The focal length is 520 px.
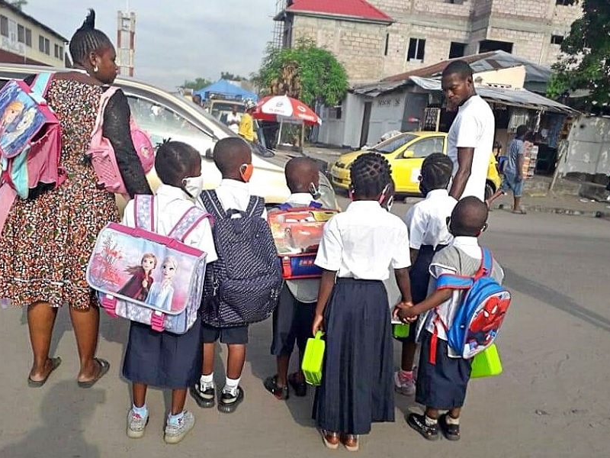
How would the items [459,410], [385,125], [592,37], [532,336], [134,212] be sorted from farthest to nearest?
[385,125]
[592,37]
[532,336]
[459,410]
[134,212]

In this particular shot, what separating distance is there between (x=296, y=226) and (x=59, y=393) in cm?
163

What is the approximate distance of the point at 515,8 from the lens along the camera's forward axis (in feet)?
98.7

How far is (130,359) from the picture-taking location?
2441mm

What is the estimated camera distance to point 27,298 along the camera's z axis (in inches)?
104

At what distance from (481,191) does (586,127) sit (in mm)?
14274

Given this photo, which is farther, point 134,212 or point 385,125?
point 385,125

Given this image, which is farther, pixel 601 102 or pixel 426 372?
pixel 601 102

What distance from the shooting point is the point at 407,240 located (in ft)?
7.98

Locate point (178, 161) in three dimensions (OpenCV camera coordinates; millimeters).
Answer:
(-571, -303, 2314)

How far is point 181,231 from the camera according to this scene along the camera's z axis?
2.27 meters

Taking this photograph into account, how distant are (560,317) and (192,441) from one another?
11.9 feet

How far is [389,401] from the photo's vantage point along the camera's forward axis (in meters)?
2.56

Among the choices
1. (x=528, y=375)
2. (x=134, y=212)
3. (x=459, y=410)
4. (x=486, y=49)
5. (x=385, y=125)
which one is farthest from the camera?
(x=486, y=49)

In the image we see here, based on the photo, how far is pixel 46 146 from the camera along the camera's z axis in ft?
8.08

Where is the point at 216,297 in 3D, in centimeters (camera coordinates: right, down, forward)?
(-43, 33, 252)

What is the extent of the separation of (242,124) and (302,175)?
10247 mm

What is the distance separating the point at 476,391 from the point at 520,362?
64 centimetres

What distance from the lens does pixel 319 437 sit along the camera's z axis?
107 inches

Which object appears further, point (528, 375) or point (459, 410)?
point (528, 375)

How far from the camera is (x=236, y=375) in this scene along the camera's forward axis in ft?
9.19

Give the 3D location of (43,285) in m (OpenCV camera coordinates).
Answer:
(-1.35, 0.29, 2.64)

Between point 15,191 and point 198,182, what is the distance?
919 millimetres
